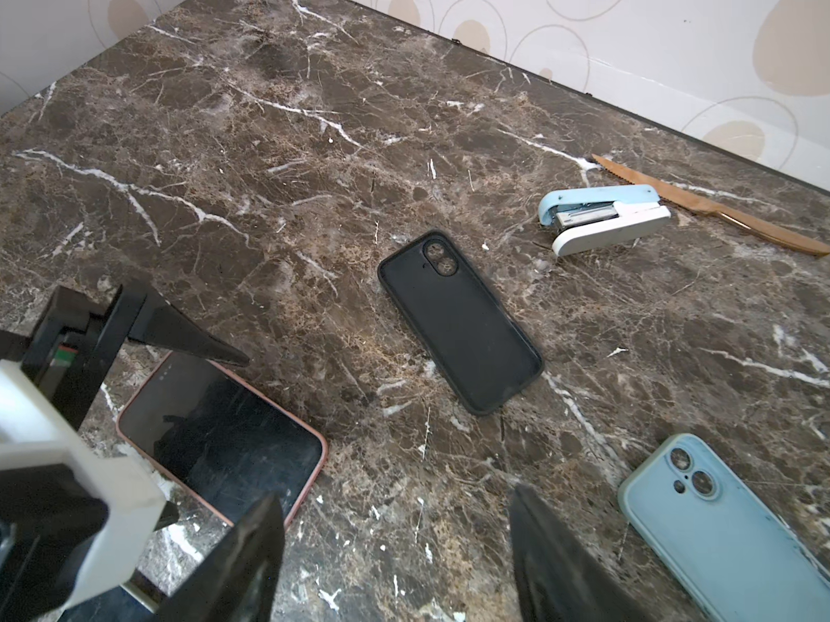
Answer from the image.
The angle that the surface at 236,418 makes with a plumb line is 89°.
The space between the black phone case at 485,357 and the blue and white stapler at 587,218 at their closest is 6.5cm.
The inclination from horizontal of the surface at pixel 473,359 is 1°.
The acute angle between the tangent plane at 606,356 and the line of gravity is 90°.
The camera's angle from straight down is 25°.
